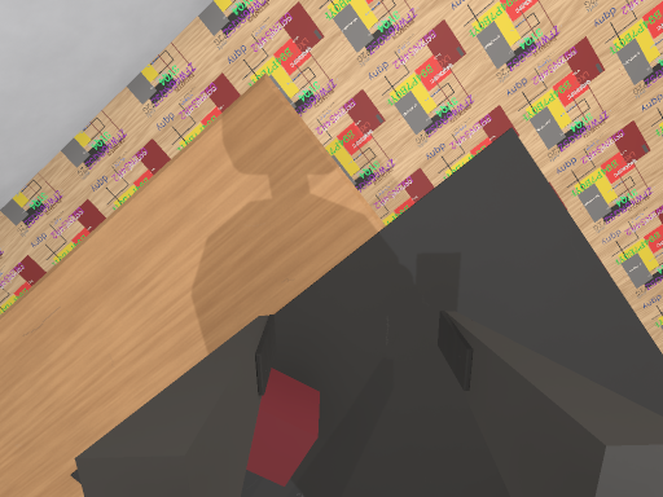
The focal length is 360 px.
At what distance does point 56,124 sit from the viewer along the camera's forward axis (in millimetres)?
646

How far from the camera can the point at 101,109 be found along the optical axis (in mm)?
706

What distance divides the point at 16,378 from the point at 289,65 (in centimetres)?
67.1

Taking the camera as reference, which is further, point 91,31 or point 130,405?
point 91,31

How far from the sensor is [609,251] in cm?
78.3

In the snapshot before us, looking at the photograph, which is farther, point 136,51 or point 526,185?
point 136,51

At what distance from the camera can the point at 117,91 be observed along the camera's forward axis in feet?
2.268

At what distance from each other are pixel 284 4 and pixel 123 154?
434 mm

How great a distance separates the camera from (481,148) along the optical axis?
729 millimetres

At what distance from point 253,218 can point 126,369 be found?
0.097 meters

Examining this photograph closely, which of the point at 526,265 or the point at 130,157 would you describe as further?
the point at 130,157

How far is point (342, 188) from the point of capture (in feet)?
0.488

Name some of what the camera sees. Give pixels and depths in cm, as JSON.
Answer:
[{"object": "cube", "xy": [284, 427], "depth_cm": 14.2}]

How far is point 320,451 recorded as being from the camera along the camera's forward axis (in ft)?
0.588

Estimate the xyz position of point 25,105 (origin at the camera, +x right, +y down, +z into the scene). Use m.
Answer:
(-0.476, -0.222, 0.551)

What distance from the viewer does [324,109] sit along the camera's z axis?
71.0 centimetres

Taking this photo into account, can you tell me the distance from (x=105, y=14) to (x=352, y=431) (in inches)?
25.19

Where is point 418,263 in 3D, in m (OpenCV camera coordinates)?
(0.038, 0.007, 0.155)
